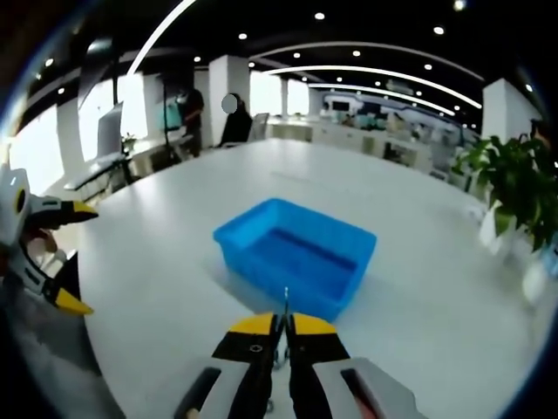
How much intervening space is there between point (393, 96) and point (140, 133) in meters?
6.106

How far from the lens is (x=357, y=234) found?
0.230 meters

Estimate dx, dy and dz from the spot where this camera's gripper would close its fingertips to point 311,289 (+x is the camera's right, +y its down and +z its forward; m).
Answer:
(0.024, -0.002, 0.034)

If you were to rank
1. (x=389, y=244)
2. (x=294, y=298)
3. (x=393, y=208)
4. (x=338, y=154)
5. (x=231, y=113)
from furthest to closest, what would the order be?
(x=231, y=113)
(x=338, y=154)
(x=393, y=208)
(x=389, y=244)
(x=294, y=298)

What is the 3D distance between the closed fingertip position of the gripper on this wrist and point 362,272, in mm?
91

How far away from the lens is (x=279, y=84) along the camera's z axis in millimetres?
4243

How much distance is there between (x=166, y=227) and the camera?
1.042 feet

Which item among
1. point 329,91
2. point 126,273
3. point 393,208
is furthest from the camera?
point 329,91

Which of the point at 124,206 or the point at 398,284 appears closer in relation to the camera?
the point at 398,284

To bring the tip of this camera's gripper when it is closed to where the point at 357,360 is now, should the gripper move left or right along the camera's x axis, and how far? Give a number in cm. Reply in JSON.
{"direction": "right", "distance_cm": 2.5}

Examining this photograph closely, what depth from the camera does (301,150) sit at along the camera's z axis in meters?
0.859

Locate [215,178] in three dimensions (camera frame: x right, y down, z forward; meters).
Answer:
(-0.201, -0.137, 0.531)

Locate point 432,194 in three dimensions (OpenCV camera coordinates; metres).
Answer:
(0.547, -0.105, 0.502)

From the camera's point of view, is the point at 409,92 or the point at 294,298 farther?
the point at 409,92

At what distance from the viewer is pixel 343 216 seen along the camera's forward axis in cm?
35.9

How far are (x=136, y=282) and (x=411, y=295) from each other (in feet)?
1.295

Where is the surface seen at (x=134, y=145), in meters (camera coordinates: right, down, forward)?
(-2.300, -1.222, 2.030)

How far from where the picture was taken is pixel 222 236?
0.220 m

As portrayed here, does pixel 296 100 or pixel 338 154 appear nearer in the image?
pixel 338 154

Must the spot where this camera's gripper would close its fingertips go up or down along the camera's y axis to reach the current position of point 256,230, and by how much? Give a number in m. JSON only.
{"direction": "up", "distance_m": 0.050}

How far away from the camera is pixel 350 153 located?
889 millimetres

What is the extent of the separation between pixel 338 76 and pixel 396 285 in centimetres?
581.5

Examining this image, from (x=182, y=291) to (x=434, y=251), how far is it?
0.425 meters

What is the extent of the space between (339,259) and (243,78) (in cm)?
416.4

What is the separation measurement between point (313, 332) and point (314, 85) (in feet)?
19.774

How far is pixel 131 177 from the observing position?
0.631m

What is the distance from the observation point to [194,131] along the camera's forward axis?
1.972 meters
